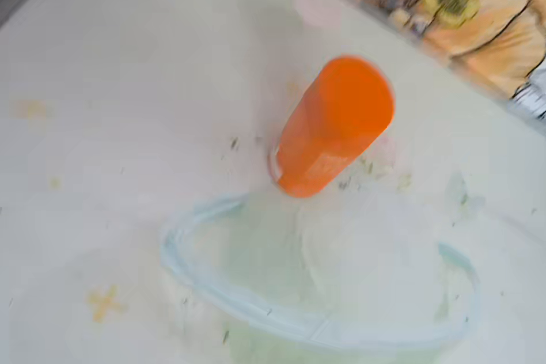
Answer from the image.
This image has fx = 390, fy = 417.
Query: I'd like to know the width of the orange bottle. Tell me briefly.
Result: Something like 4.8 cm.
